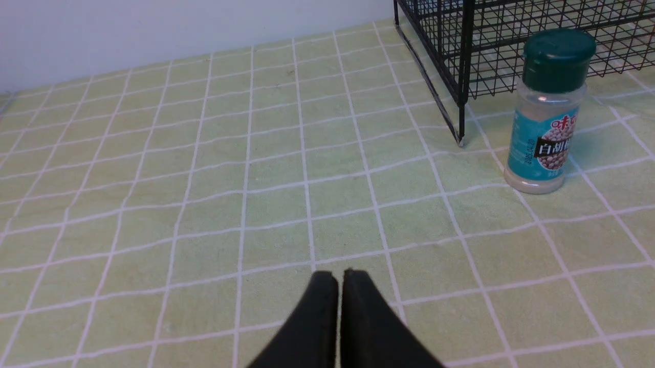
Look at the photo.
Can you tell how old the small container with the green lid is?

No, I can't tell its age.

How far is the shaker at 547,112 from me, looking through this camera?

The camera is 27.8 cm from the shaker at 547,112.

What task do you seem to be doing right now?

Unclear; perhaps reaching for the container or wire rack.

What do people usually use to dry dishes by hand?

A dish towel.

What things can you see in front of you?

A green-lidded container, a black wire mesh rack or basket, a tiled surface, and a dark gripper tip.

